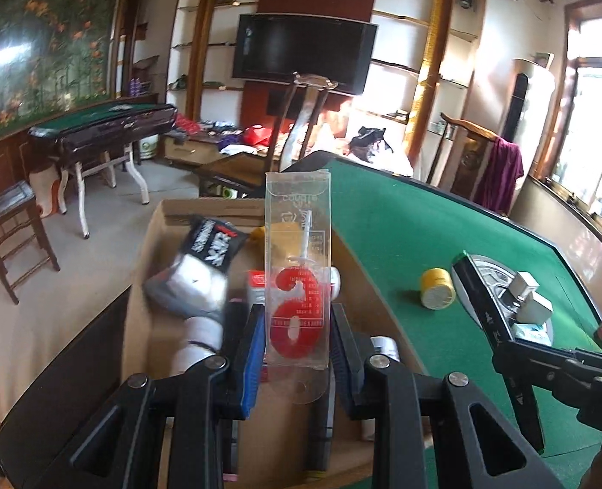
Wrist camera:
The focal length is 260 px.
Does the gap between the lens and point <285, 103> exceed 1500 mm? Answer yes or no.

no

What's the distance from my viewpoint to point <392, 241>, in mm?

Roughly 392 mm.

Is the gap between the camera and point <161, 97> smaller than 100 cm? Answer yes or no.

no

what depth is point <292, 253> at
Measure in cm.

Around 11.1 cm.

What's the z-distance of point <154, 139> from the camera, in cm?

Point <154, 139> sits about 235.3 cm away.

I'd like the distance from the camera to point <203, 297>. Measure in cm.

19.4 cm, roughly.

